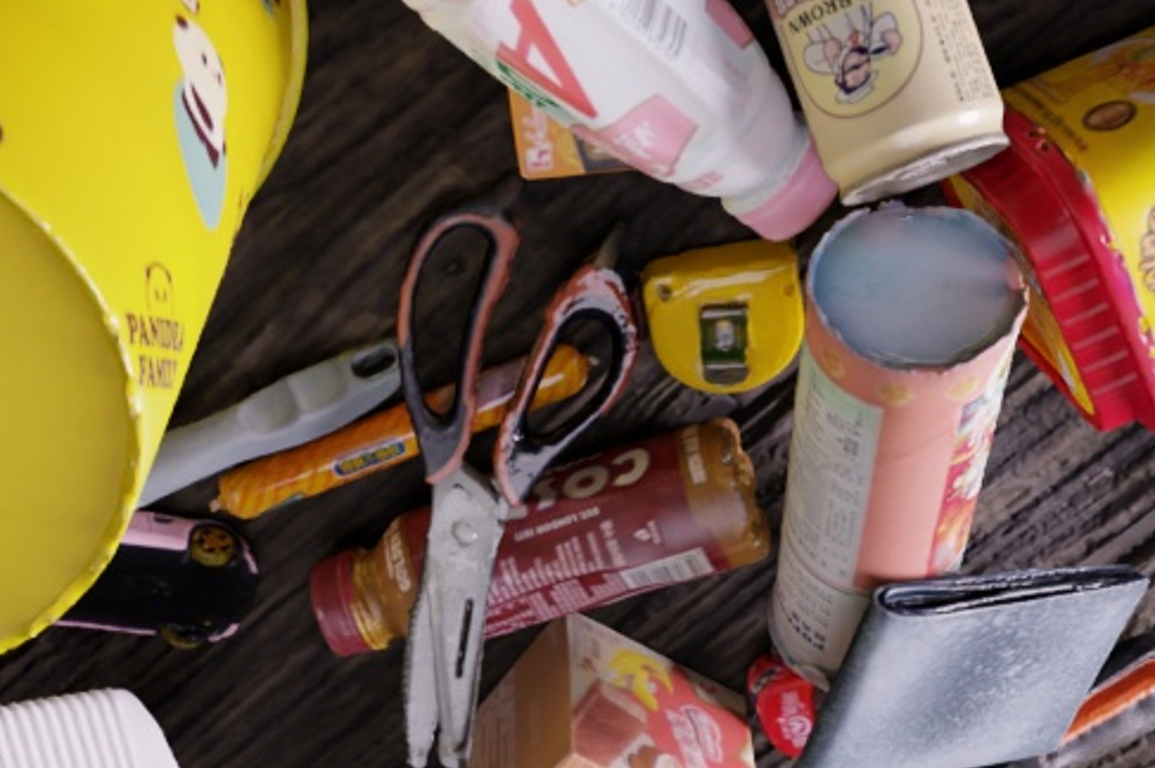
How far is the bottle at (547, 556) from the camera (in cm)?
84.1
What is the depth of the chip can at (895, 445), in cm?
76.6
